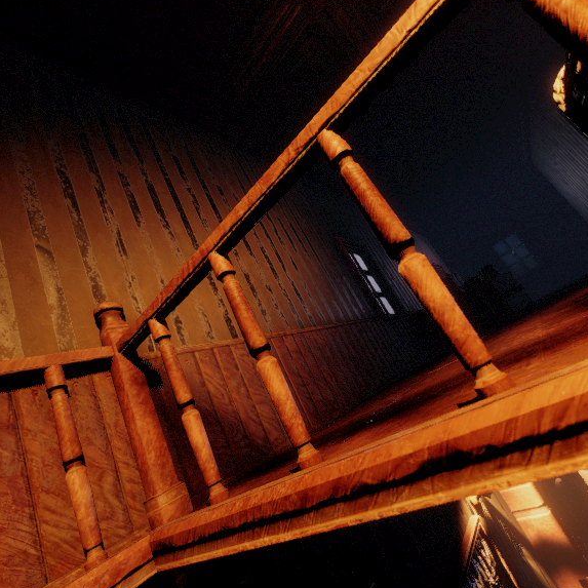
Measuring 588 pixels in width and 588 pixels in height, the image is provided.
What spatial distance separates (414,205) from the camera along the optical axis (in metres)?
9.85

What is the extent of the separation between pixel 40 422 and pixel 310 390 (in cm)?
183

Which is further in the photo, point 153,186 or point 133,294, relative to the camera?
point 153,186

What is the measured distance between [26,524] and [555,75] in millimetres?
9311

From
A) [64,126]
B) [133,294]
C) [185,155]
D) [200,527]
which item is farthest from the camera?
[185,155]

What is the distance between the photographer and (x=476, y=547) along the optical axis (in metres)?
3.29

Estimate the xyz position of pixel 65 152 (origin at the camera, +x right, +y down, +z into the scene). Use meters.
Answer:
(-1.65, -1.02, 2.38)

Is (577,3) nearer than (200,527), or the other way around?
(577,3)

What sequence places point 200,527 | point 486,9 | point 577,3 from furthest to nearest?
point 486,9 > point 200,527 > point 577,3

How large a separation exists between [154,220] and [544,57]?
8.00 m

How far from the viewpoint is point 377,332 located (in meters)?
4.33

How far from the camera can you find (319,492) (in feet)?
2.58

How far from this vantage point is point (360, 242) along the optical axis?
6220 millimetres

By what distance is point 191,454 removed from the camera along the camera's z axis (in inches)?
69.3

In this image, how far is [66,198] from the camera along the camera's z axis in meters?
2.17

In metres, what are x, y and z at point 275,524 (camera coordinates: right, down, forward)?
(-0.05, 0.62, 0.87)

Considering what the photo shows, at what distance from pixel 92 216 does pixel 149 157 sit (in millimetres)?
1100

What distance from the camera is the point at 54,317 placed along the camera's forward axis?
5.60 feet

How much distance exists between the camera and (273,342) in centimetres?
275

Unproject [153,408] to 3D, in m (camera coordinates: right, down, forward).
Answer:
(-0.71, 0.58, 1.65)

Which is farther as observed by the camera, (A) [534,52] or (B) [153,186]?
(A) [534,52]

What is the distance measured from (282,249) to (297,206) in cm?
136

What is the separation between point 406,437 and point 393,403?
105cm
